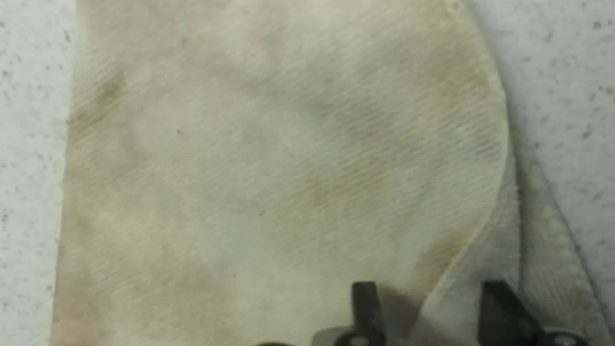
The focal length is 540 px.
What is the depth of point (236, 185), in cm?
18.4
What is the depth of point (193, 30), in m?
0.170
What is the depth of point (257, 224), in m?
0.187
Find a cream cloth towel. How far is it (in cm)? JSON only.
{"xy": [293, 168], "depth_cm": 17.6}
